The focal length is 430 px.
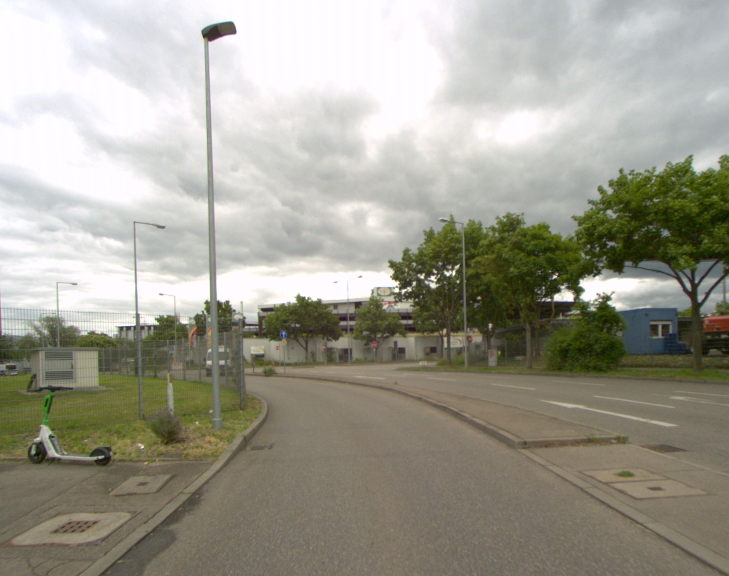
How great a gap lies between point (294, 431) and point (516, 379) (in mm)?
15063

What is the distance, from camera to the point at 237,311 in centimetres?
7284

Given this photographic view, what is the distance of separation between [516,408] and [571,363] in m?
13.9

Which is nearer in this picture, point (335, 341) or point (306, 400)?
point (306, 400)

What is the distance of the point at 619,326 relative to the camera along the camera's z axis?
903 inches

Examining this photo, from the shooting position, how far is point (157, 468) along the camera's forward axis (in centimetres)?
637

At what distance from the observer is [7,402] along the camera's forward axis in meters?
15.8

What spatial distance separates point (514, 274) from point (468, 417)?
57.2ft

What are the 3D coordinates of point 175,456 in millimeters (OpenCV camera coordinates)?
(-3064, 2742, 6797)

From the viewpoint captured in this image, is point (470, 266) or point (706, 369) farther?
point (470, 266)

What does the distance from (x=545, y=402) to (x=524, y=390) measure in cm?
343

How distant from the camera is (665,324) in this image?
27.0m

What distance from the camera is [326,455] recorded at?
7.15 meters

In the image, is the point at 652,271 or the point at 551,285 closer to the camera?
the point at 652,271

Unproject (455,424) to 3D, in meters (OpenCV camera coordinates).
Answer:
(2.10, 3.11, 9.49)

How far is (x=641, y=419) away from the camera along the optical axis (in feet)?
30.0

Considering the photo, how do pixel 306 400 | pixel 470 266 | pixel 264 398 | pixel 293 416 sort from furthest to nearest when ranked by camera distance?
pixel 470 266 > pixel 264 398 > pixel 306 400 > pixel 293 416

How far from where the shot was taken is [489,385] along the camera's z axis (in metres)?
18.4

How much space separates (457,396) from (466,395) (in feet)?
1.47

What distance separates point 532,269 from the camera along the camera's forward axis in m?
25.3

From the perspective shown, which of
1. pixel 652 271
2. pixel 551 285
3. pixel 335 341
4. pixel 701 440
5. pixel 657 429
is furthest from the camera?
pixel 335 341

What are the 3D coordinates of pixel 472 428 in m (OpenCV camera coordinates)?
(2.22, 2.86, 8.41)

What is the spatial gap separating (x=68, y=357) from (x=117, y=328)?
35.6 ft
